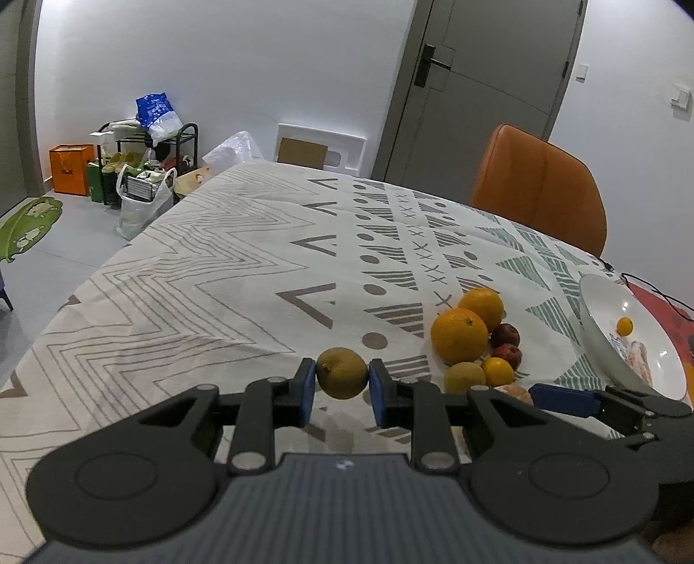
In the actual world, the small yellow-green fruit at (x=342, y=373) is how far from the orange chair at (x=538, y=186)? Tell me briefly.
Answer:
Best guess: 81.8 cm.
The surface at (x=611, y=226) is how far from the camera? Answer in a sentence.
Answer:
The surface at (x=611, y=226) sits about 93.4 cm away.
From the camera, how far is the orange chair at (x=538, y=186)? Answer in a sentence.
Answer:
It's about 70.1 cm away.
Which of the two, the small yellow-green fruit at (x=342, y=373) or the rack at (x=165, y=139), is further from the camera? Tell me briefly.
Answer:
Farther: the rack
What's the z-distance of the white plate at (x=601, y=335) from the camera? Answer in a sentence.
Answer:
It's roughly 23.3 cm from the lens.
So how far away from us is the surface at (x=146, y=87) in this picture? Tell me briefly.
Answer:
Looks like 132.3 cm.
